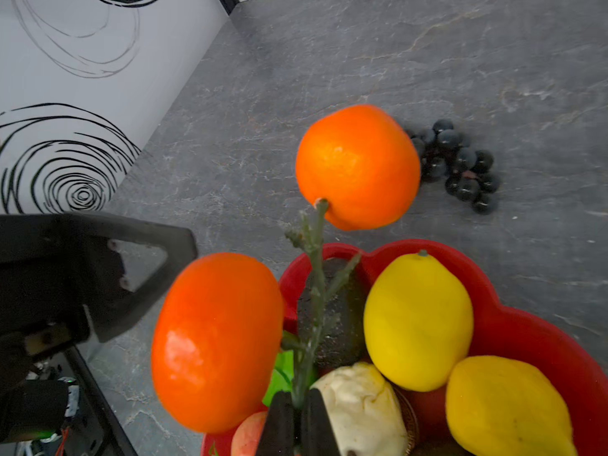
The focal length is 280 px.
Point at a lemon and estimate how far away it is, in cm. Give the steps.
Position in the image: (419, 310)
Opposite edges: (380, 371), (453, 274)
Size in the image = sqrt((453 - 380)^2 + (371 - 274)^2) = 121 px
Physical size: about 7.4 cm
Distance = focal length * physical size / size in the image = 280 * 7.4 / 121 = 17.1 cm
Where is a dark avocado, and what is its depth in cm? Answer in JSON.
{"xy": [341, 348], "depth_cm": 19.9}
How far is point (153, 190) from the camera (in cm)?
49.8
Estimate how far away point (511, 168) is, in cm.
24.3
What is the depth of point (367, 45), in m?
0.387
